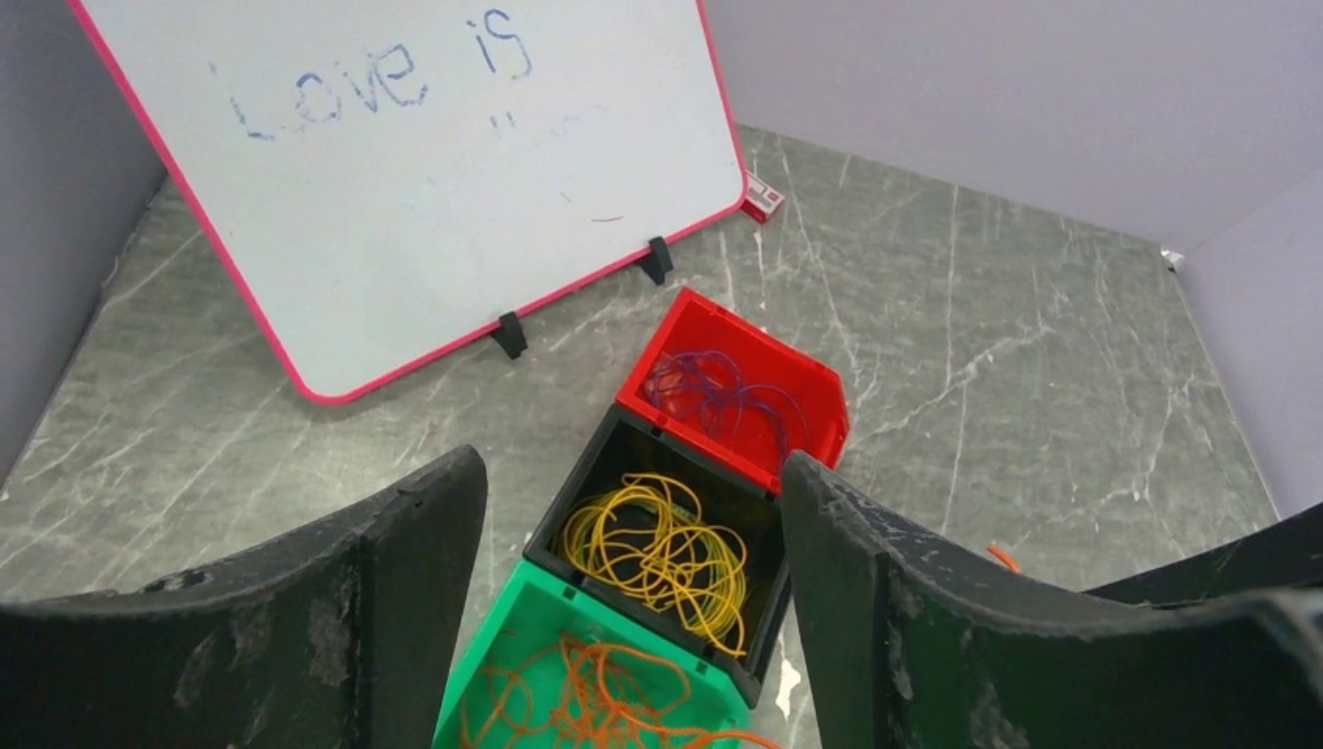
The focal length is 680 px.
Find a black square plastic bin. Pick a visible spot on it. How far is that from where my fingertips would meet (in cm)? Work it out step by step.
Where the fingertips would meet: pixel (632, 458), depth ≈ 14.9 cm
Black square plastic bin: pixel (631, 448), depth ≈ 46.9 cm
Forward = object depth − fingertip depth = 46.9 − 14.9 = 32.0 cm
Right of the fingertips ≈ -1.4 cm
Down from the fingertips ≈ 3.1 cm
Distance = √(forward² + right² + down²) = √(32.0² + (-1.4)² + 3.1²) = 32.2 cm
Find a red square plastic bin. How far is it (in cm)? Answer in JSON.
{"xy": [746, 429], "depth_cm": 56.6}
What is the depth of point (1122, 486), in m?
0.67
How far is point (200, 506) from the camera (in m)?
0.42
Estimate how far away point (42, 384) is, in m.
0.43
